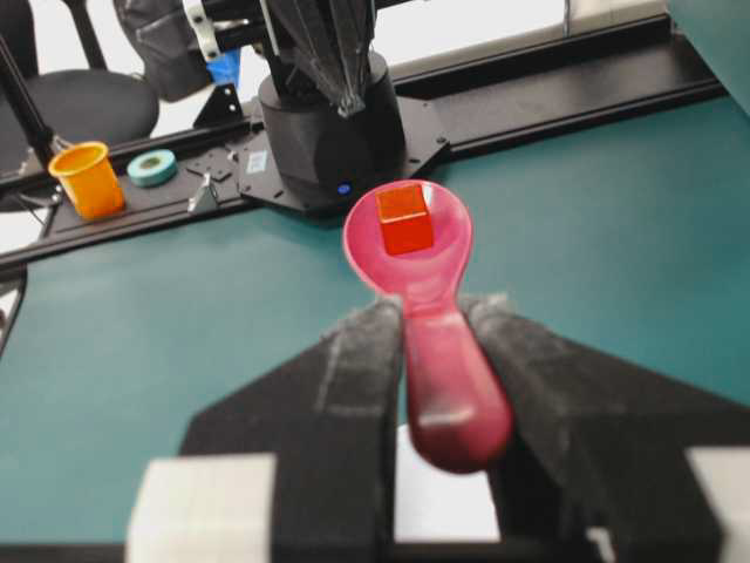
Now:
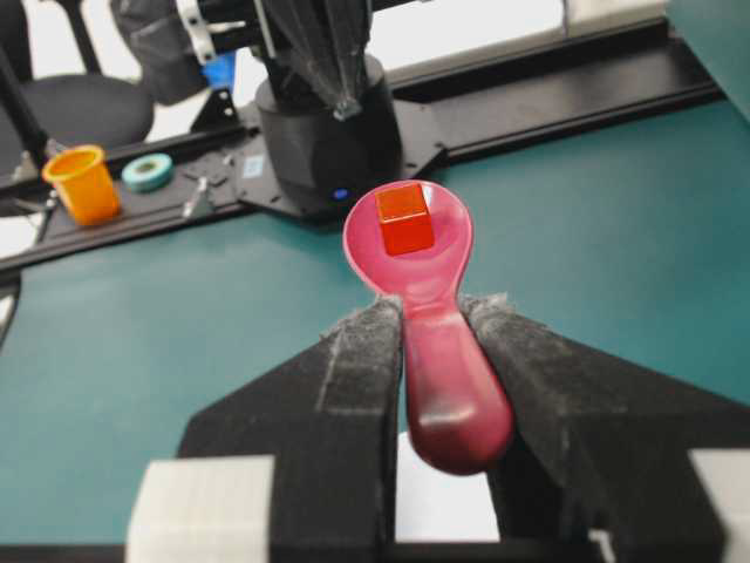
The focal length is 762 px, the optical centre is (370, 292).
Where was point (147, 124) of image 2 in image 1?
[151, 120]
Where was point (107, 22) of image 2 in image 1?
[111, 19]
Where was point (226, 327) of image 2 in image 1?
[230, 321]
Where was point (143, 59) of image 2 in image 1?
[147, 55]
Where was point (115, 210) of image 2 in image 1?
[120, 205]
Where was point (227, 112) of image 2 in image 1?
[231, 108]
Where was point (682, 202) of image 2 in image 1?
[683, 198]
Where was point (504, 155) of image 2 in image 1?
[506, 151]
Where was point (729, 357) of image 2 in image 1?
[728, 351]
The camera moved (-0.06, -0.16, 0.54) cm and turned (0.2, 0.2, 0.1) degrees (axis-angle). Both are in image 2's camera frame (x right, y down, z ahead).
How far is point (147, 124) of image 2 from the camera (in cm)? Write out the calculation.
Same point in image 1: (151, 120)
Lens distortion: small
With the camera's turn undone = (151, 120) rotated by (-0.2, -0.2, -0.1) degrees = (148, 123)
Disparity in x = 148 − 147 = 1 px, too small to triangulate
Depth by eye ≈ 152.2 cm
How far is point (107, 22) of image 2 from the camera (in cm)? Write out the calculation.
Same point in image 1: (111, 19)
Lens distortion: small
With the camera's turn undone = (111, 19) rotated by (-0.2, -0.2, -0.1) degrees = (108, 22)
Disparity in x = 108 − 107 = 1 px, too small to triangulate
Depth by eye ≈ 277.9 cm
